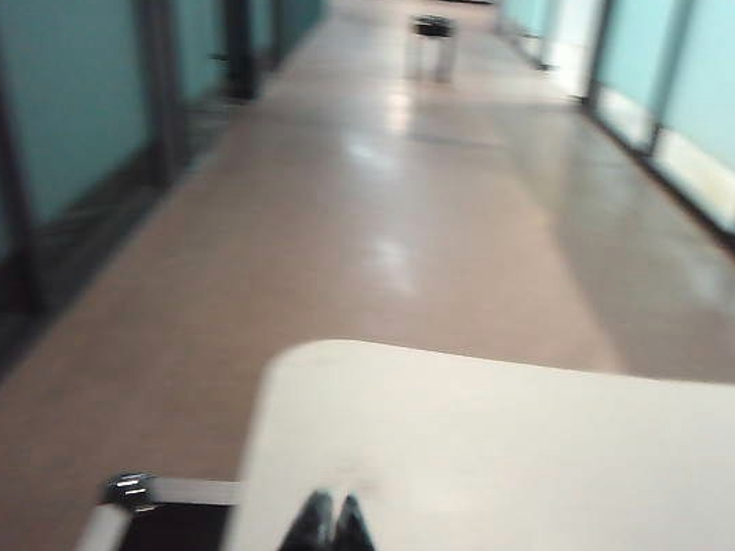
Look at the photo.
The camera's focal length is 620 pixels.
**If I'm looking through this camera, how far away is the spot at (200, 165)? Answer in m. Number only.**
3.06

**How far is the spot at (436, 446) from me, looking through this camera? Answer in m. Number only.**
0.34

**Between the spot at (139, 312) and the spot at (186, 214), which is further from where the shot was taken?**
spot at (186, 214)

**Determine the additional camera distance of the spot at (417, 200) over the spot at (64, 453). Answer in m. Number only.**
1.45

**Not the pixel distance, the real one: how far is the spot at (436, 446) from the spot at (139, 312)? Answer in m. Number only.**
1.70

